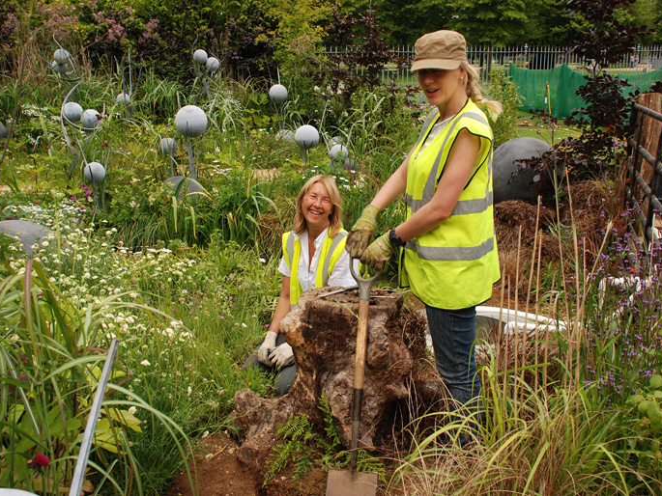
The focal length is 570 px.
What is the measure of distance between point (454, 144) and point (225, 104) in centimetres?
550

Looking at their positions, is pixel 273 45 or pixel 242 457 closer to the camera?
pixel 242 457

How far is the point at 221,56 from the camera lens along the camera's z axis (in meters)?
11.0

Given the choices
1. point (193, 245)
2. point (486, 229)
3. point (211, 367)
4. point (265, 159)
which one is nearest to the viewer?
point (486, 229)

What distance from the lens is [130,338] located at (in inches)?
106

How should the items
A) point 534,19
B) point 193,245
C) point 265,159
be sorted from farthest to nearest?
point 534,19, point 265,159, point 193,245

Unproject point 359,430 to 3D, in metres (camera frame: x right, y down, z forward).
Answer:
(0.12, 0.79, 2.44)

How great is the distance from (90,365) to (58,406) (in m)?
0.29

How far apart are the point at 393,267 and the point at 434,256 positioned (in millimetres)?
2600

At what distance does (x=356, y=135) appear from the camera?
722 cm

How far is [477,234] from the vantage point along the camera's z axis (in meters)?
2.37

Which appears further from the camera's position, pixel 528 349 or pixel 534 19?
pixel 534 19

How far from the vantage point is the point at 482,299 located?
95.0 inches

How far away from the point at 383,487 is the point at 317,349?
65 cm

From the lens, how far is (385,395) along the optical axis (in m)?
2.56

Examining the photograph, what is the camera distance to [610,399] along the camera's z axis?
210cm

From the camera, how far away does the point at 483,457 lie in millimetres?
1997

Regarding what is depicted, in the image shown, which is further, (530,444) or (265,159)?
(265,159)

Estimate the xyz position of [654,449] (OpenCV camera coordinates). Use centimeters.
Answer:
(102, 63, 177)

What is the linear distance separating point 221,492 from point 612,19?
5095 millimetres

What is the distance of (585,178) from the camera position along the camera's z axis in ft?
18.0

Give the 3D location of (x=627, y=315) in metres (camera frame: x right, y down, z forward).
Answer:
(1.18, 0.27, 2.25)

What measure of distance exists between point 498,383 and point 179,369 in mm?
1651
